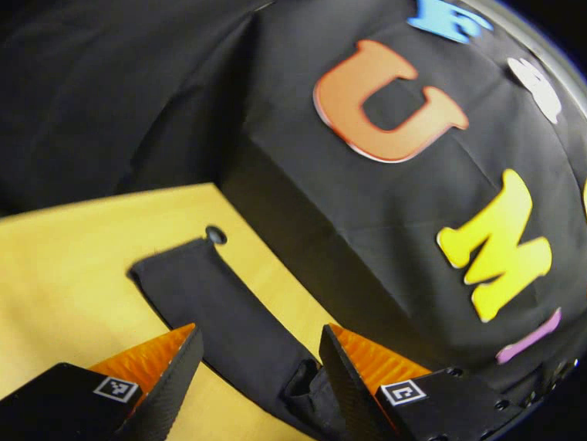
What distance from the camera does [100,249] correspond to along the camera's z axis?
248 mm

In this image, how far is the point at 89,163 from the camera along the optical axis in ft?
1.49

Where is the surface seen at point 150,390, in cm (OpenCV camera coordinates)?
(-5.1, 7.1, 5.8)

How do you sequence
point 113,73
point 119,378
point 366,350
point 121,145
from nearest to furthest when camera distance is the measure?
point 119,378 < point 366,350 < point 113,73 < point 121,145

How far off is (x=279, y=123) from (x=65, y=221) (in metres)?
0.44

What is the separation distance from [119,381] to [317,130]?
0.51 meters

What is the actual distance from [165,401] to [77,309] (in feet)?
0.69

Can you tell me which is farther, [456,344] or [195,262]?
[456,344]

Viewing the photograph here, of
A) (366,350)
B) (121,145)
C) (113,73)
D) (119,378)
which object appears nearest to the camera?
(119,378)

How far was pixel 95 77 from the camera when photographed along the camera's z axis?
12.35 inches

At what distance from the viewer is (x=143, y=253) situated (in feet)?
1.01

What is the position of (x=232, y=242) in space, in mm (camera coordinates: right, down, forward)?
(-130, 54, 514)

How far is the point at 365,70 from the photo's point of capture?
1.344 feet

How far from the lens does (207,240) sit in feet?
1.35

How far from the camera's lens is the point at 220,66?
0.45 m

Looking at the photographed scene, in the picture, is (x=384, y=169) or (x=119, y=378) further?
(x=384, y=169)

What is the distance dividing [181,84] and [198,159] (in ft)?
0.76

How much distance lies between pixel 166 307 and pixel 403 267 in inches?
18.51

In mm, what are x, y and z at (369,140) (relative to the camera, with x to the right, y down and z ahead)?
(153, -180, 450)

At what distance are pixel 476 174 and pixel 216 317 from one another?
0.58 meters

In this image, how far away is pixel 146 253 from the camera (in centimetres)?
31.1

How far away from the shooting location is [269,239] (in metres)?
0.60

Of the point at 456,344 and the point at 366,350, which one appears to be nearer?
the point at 366,350
